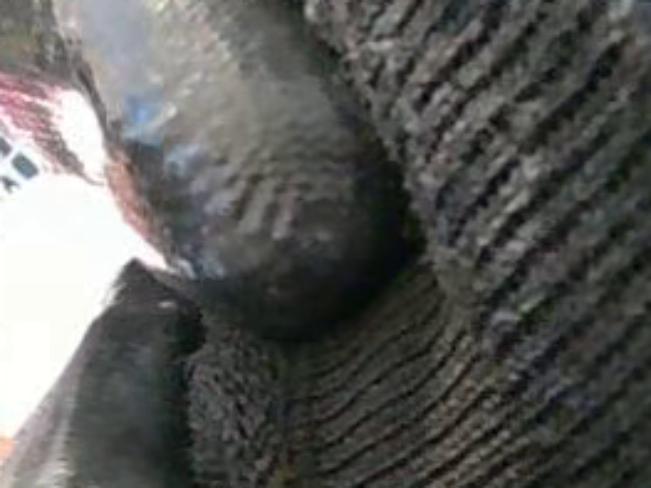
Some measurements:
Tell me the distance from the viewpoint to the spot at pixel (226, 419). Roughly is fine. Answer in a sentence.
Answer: From the viewpoint of this photo, the spot at pixel (226, 419) is 6cm away.
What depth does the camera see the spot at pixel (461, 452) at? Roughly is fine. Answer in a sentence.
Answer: From the viewpoint of this photo, the spot at pixel (461, 452) is 6cm away.
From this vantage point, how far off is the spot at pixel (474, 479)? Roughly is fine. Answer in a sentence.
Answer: From where the picture was taken, the spot at pixel (474, 479) is about 5cm away.
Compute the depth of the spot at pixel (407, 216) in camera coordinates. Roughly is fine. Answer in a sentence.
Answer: The depth of the spot at pixel (407, 216) is 6cm.
